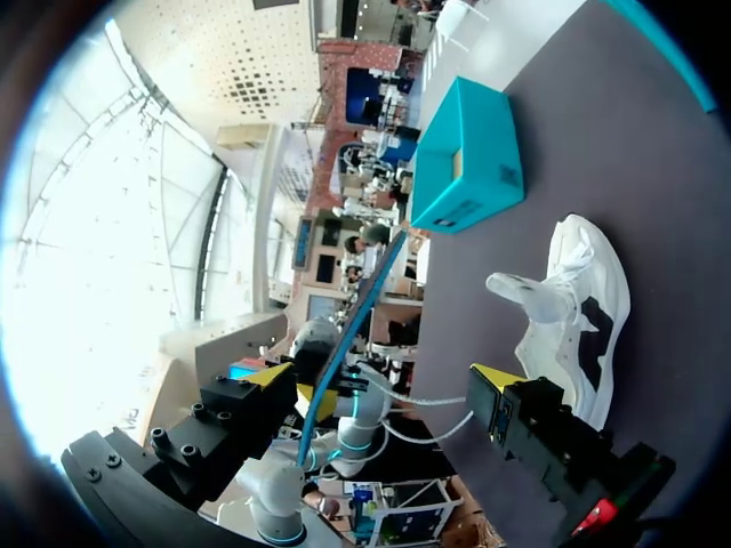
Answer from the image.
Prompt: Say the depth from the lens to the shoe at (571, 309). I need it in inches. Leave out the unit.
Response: 7.1

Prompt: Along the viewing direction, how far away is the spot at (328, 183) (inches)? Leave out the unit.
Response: 252.2

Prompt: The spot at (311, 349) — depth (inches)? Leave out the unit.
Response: 12.3

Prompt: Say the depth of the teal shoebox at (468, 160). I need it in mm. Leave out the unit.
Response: 366

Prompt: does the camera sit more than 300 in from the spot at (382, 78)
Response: No.

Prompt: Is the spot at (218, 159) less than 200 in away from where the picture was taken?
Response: No.

